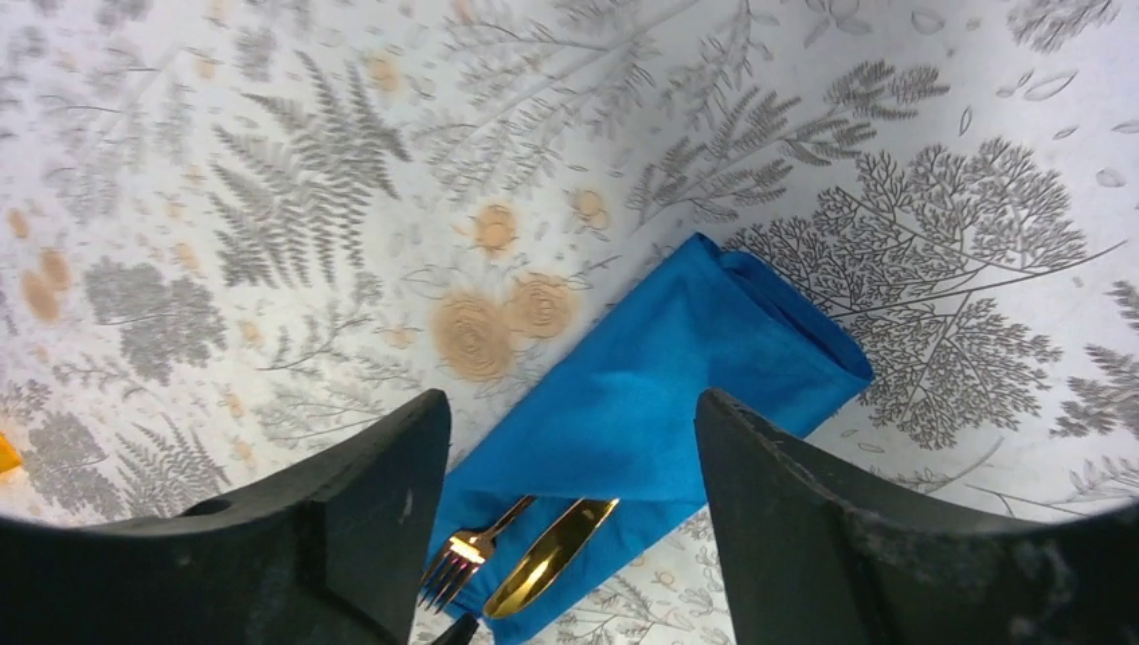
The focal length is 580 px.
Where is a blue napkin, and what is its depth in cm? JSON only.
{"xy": [713, 325], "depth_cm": 20.2}
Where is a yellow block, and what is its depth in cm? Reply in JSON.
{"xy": [10, 460], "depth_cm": 51.9}
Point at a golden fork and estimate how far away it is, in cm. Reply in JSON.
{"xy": [468, 547], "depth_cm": 30.1}
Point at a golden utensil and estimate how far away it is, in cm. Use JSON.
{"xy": [543, 563], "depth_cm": 28.3}
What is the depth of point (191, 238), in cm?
32.8
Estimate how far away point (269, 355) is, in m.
0.337
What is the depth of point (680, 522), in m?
0.249
